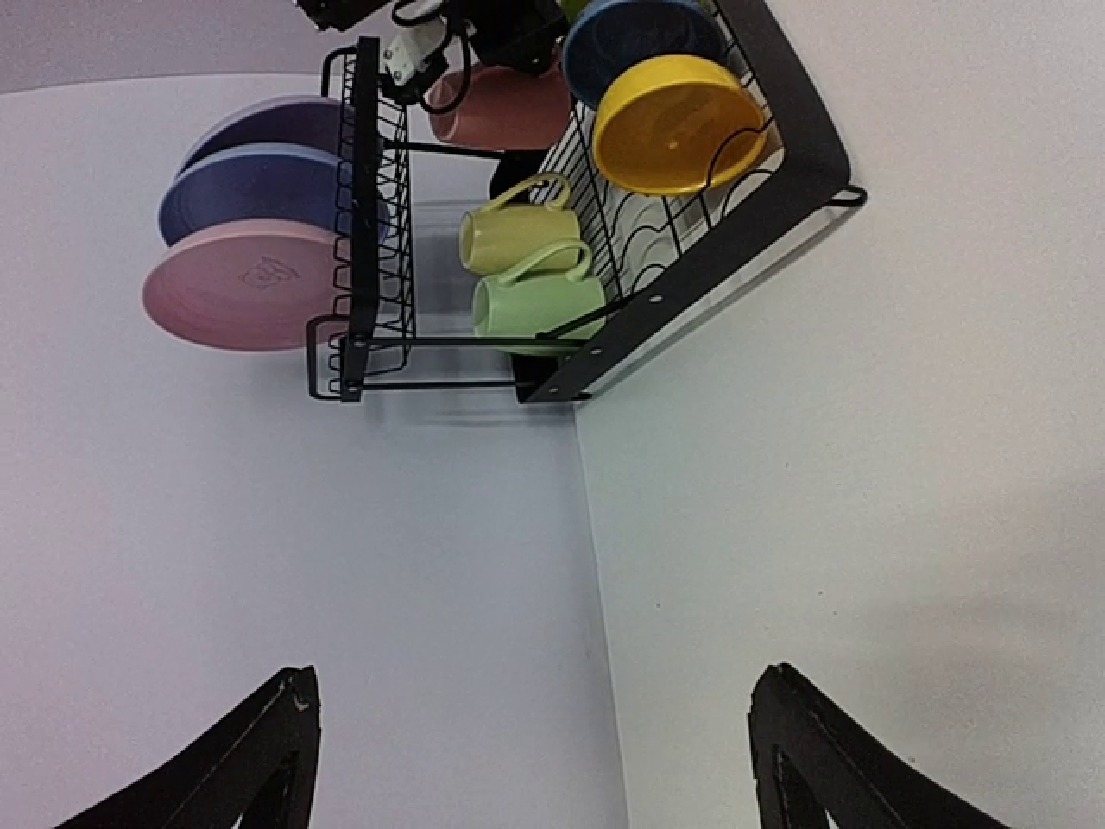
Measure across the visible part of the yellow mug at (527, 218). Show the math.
Physical span ≈ 11.0 cm
Edges: (459, 247), (566, 203)
Span in pixels = √((566 − 459)² + (247 − 203)²) = 116 px
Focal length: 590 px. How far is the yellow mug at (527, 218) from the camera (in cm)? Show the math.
Distance = focal length × physical span ÷ span in pixels = 590 × 11.0 ÷ 116 = 55.9 cm
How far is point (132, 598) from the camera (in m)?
0.47
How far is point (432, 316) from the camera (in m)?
0.66
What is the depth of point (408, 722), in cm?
52.8
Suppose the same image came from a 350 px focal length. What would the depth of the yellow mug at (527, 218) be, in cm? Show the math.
Distance = focal length × physical span ÷ span in pixels = 350 × 11.0 ÷ 116 = 33.2 cm
